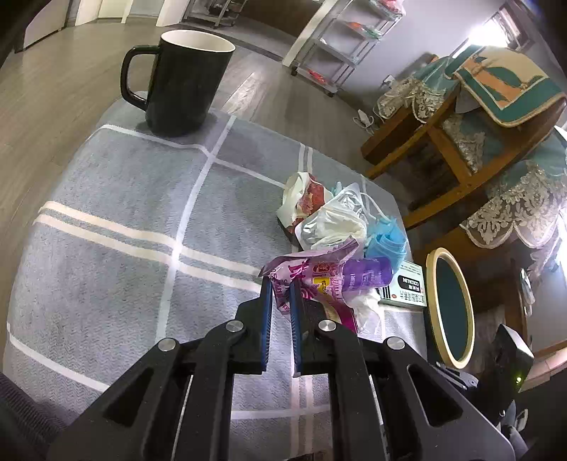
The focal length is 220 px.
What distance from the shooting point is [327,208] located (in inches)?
8.19

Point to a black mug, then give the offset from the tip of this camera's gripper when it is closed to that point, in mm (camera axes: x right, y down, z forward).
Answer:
(184, 82), offset (-92, -178, 26)

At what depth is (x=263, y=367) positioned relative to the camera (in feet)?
0.209

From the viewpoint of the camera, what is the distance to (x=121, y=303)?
0.121m

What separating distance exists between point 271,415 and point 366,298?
0.143 m

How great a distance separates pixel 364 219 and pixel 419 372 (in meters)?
0.211

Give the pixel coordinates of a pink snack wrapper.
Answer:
[319,273]

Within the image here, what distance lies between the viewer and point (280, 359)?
16.2 centimetres

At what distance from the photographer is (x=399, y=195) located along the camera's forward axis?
1031 mm

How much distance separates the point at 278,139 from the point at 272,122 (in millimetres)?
538

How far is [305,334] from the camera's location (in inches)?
2.99

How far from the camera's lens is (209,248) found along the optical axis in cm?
18.1

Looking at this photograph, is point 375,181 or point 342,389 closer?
point 342,389

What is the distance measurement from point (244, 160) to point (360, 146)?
1.012 meters

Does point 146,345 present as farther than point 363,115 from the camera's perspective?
No

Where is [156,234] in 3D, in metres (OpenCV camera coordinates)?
(-0.104, 0.002, 0.160)

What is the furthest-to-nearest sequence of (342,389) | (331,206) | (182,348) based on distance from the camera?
(331,206) → (182,348) → (342,389)

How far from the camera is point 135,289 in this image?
13.2cm

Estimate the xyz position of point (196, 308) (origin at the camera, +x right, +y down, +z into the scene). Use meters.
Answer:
(-0.065, 0.058, 0.151)
